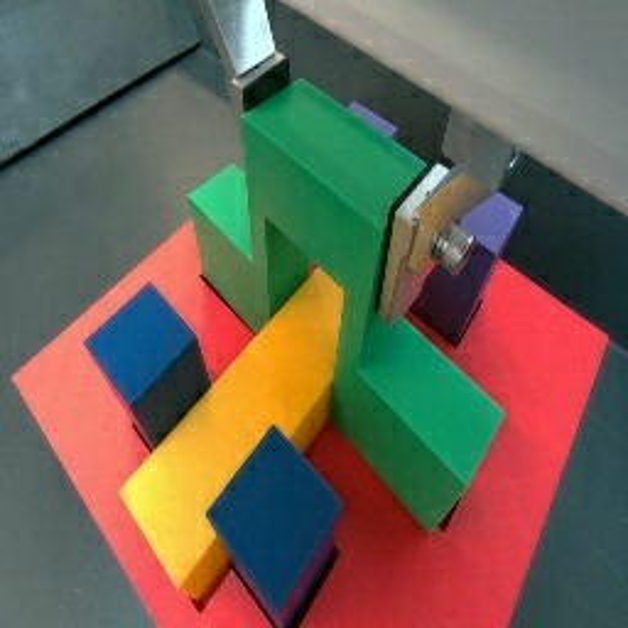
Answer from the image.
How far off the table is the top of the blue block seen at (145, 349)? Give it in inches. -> About 4.3 inches.
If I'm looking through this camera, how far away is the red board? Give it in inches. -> About 8.1 inches.
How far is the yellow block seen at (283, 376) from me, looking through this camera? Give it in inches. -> About 6.5 inches.
